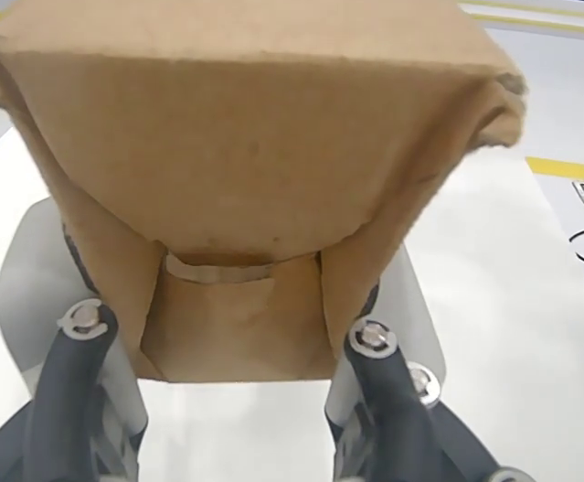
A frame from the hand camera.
From the lens, the point at (505,461) is about twenty-eight centimetres away.
Going straight from the point at (505,461) to the point at (566,156) covers one hundred seventy-four centimetres.
The photo places the point at (566,156) at a depth of one hundred seventy-one centimetres.
Looking through the camera, the point at (177,95) is about six centimetres away.
The point at (207,33) is at a depth of six centimetres.
The point at (100,114) lies at roughly six centimetres from the camera.
